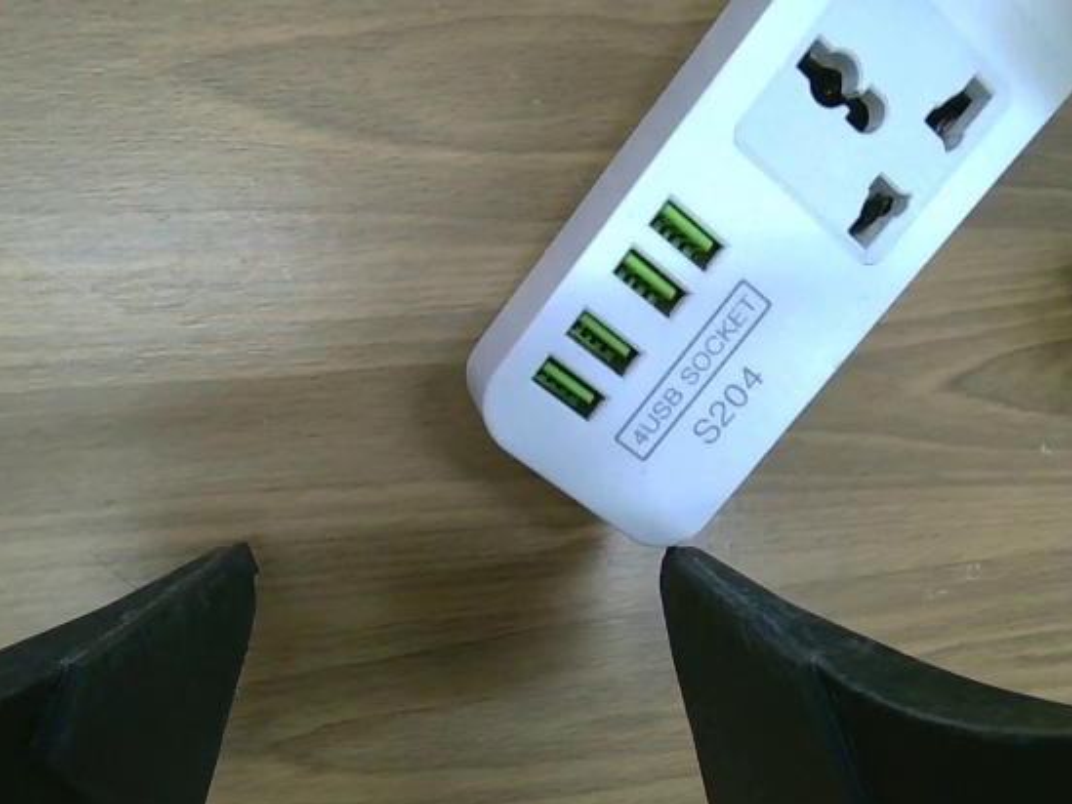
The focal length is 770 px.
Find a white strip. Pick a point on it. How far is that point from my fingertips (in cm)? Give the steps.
Where the fingertips would meet: pixel (457, 562), depth ≈ 14.9 cm
White strip: pixel (737, 276), depth ≈ 12.7 cm
Ahead = object depth - fingertip depth = 12.7 - 14.9 = -2.2 cm
Right of the fingertips ≈ 4.7 cm
Down from the fingertips ≈ -5.0 cm
Distance = √(ahead² + right² + down²) = √((-2.2)² + 4.7² + (-5.0)²) = 7.2 cm
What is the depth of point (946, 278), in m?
0.17
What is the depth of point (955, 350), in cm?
17.8
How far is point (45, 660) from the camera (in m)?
0.09
